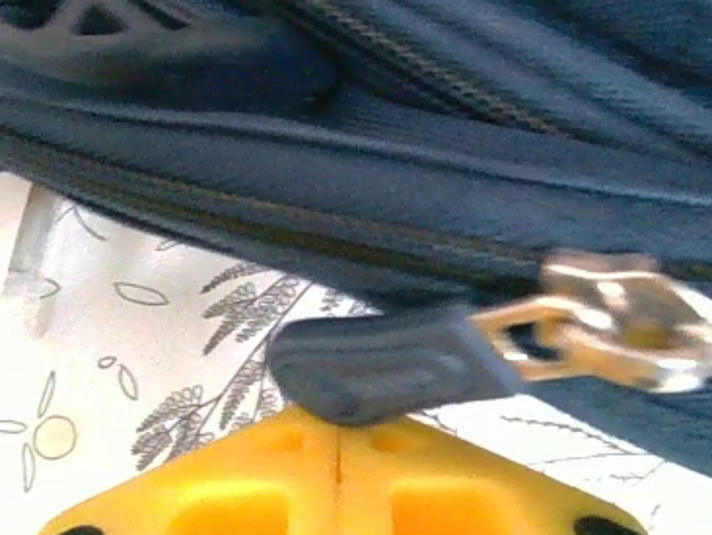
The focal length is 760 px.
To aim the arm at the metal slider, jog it 2.1 cm to the right and 3.7 cm up.
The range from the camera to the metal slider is 5.6 cm.
